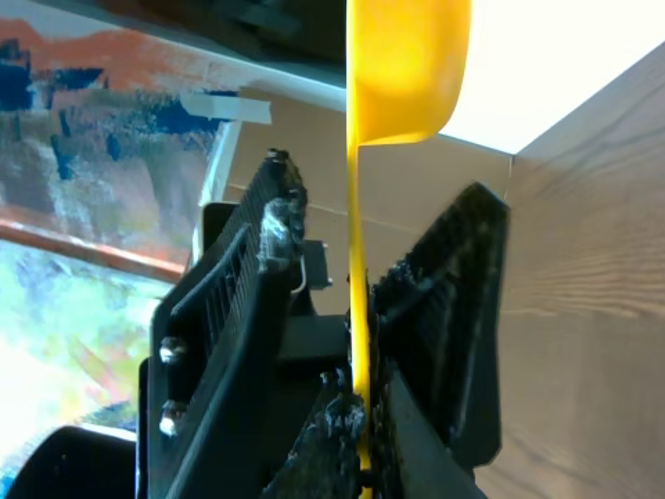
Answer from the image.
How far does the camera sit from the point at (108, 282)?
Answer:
~89.1 cm.
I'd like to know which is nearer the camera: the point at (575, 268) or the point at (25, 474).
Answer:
The point at (25, 474).
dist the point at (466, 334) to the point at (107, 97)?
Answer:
~100.7 cm.
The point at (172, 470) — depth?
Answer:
~9.4 cm.
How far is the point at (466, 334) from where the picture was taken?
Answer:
~11.5 cm.
